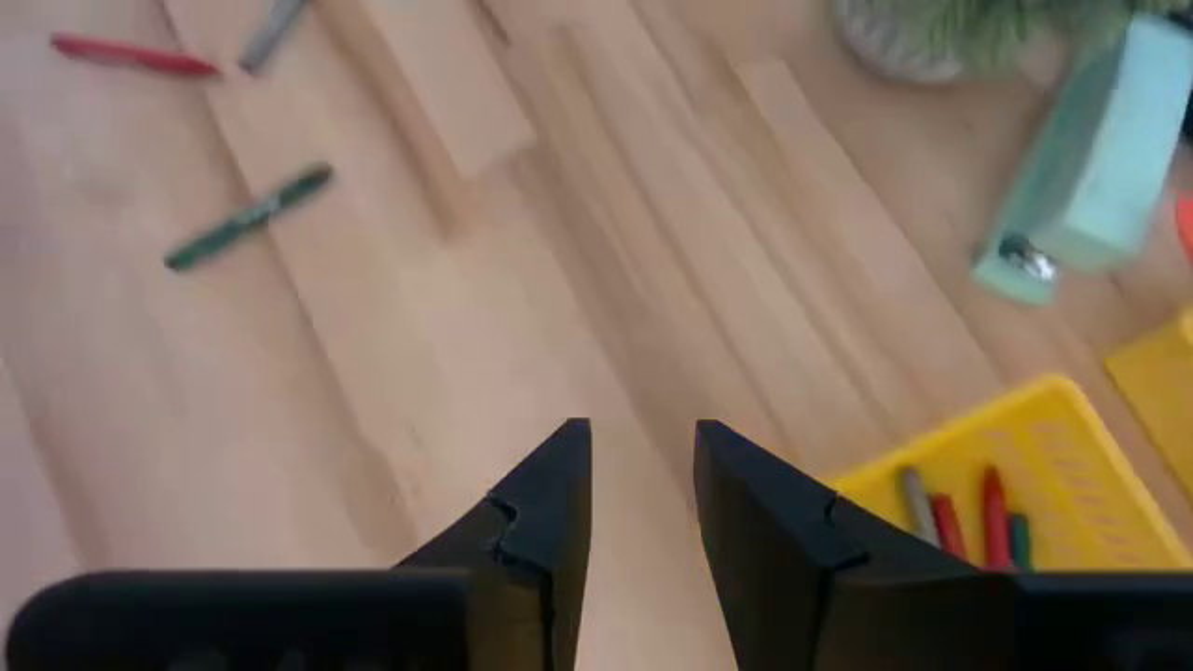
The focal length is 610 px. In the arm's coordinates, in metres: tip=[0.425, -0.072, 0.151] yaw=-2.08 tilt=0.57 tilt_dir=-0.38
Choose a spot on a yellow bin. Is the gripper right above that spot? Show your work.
Yellow bin: pixel (1037, 435)
Going straight down, the gripper lands at: (648, 455)
Offset right in the image ≈ 0.142 m
Offset up in the image ≈ 0.006 m
Image right, in the arm's axes = (cos(yaw), sin(yaw)) = (cos(-2.08), sin(-2.08)) = (-0.487, -0.873)
Image up, in the arm's axes = (-sin(yaw), cos(yaw)) = (0.873, -0.487)
Move = offset right * image right + offset up * image up = 0.142 * (-0.487, -0.873) + 0.006 * (0.873, -0.487) = (-0.064, -0.127) m
Goal = tip + move = (0.425, -0.072) + (-0.064, -0.127) = (0.361, -0.199) m
Length of the move = sqrt((-0.064)^2 + (-0.127)^2) = 0.142 m
Lined up (within 0.02 m)? 0.142 >= 0.02, so no
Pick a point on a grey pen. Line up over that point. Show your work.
Grey pen: pixel (274, 30)
Going straight down, the gripper lands at: (648, 455)
Offset right in the image ≈ -0.185 m
Offset up in the image ≈ 0.210 m
Image right, in the arm's axes = (cos(yaw), sin(yaw)) = (cos(-2.08), sin(-2.08)) = (-0.487, -0.873)
Image up, in the arm's axes = (-sin(yaw), cos(yaw)) = (0.873, -0.487)
Move = offset right * image right + offset up * image up = -0.185 * (-0.487, -0.873) + 0.210 * (0.873, -0.487) = (0.273, 0.059) m
Goal = tip + move = (0.425, -0.072) + (0.273, 0.059) = (0.698, -0.013) m
Length of the move = sqrt(0.273^2 + 0.059^2) = 0.279 m
Already lined up (within 0.02 m)? 0.279 >= 0.02, so no
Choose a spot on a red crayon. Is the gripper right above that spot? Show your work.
Red crayon: pixel (77, 45)
Going straight down, the gripper lands at: (648, 455)
Offset right in the image ≈ -0.287 m
Offset up in the image ≈ 0.204 m
Image right, in the arm's axes = (cos(yaw), sin(yaw)) = (cos(-2.08), sin(-2.08)) = (-0.487, -0.873)
Image up, in the arm's axes = (-sin(yaw), cos(yaw)) = (0.873, -0.487)
Move = offset right * image right + offset up * image up = -0.287 * (-0.487, -0.873) + 0.204 * (0.873, -0.487) = (0.318, 0.151) m
Goal = tip + move = (0.425, -0.072) + (0.318, 0.151) = (0.743, 0.079) m
Length of the move = sqrt(0.318^2 + 0.151^2) = 0.352 m
Lined up (within 0.02 m)? 0.352 >= 0.02, so no
